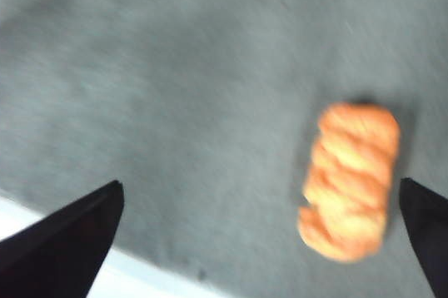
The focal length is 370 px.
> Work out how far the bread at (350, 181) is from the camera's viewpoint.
26cm
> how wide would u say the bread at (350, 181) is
6cm
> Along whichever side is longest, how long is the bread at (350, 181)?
11cm
